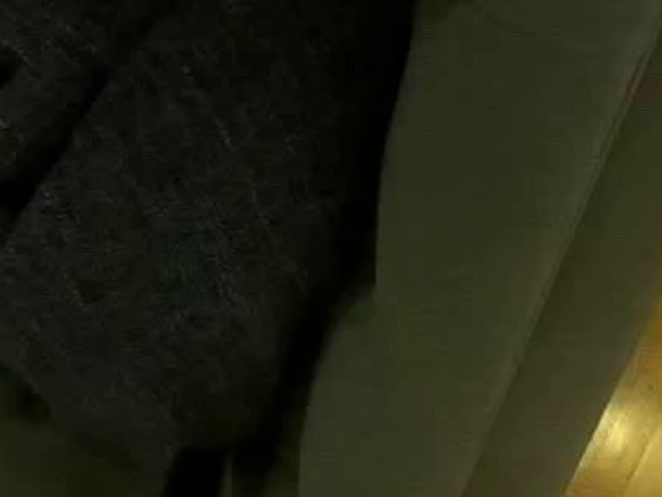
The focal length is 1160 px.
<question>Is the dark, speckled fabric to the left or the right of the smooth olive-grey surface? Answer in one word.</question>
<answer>Left</answer>
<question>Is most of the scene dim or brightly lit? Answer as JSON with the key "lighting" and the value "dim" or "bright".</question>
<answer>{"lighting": "dim"}</answer>
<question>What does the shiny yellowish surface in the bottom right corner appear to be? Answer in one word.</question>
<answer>Floor</answer>
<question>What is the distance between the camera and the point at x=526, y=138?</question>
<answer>I'd estimate 58.5 centimetres.</answer>
